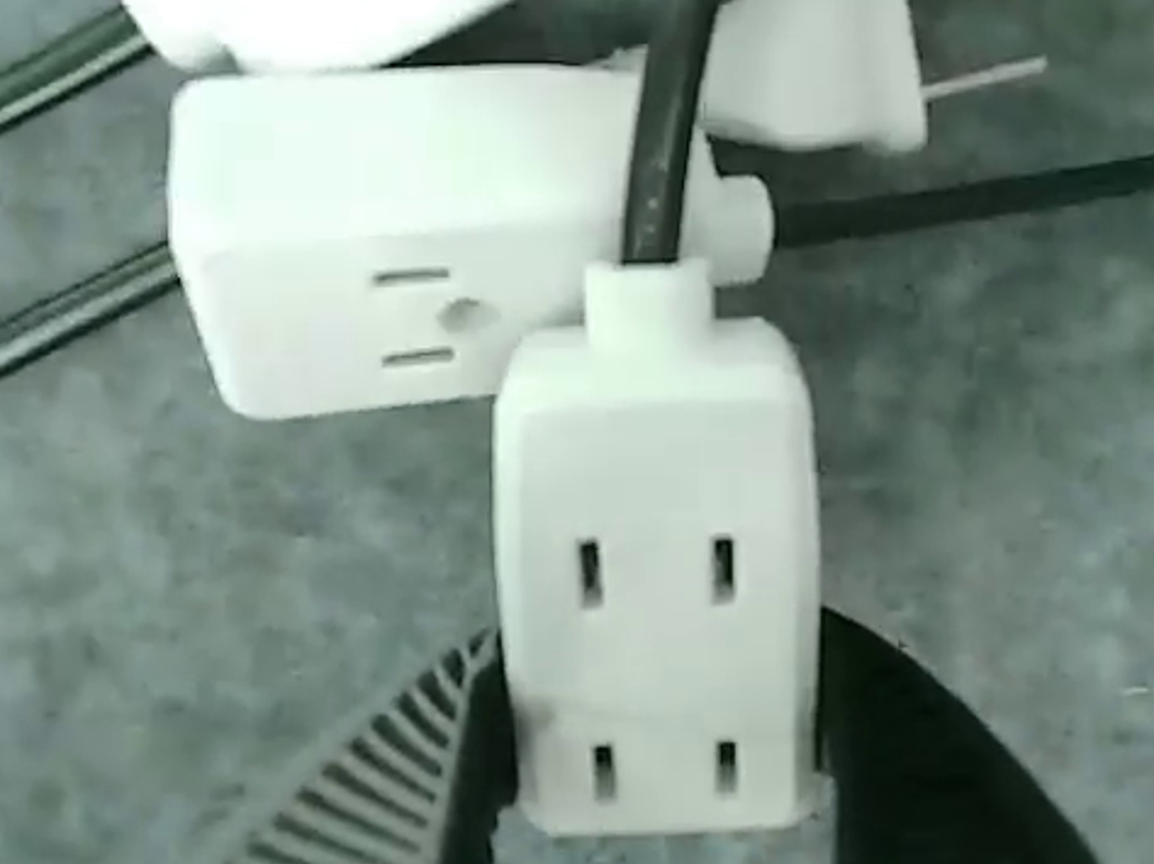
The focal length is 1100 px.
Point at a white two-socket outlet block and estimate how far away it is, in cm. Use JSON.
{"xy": [656, 458], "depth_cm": 10.4}
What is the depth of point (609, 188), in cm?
11.0
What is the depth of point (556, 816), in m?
0.116
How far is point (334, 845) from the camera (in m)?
0.086
